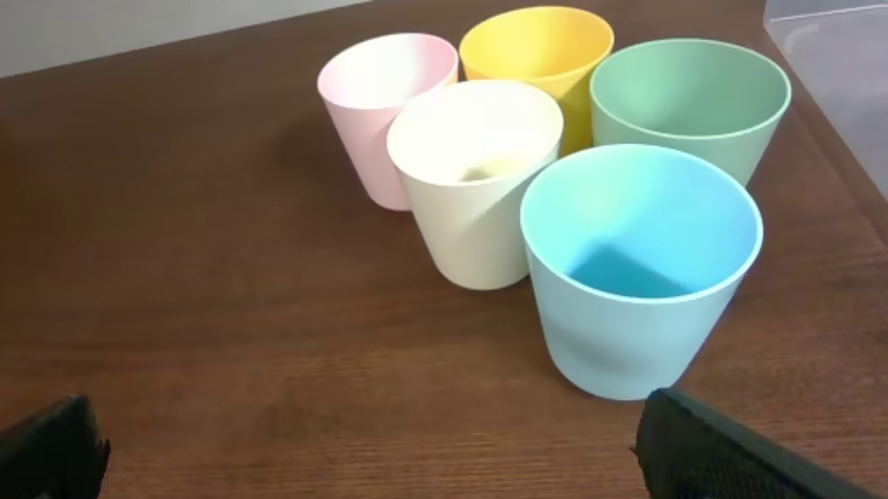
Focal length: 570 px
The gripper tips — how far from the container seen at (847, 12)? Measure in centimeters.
The distance from the fingertips to the container seen at (847, 12) is 35.0 cm.

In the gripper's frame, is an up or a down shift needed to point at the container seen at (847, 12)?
In the gripper's frame, pointing straight at the container seen at (847, 12) requires the gripper to move up.

